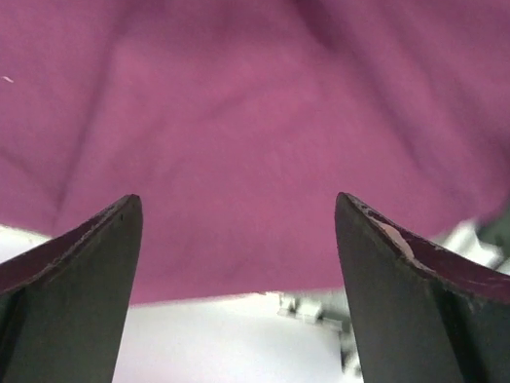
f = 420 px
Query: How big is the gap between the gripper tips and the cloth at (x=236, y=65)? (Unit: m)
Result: 0.141 m
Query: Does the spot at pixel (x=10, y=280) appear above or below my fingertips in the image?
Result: below
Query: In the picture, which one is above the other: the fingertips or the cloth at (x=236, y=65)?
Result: the cloth at (x=236, y=65)
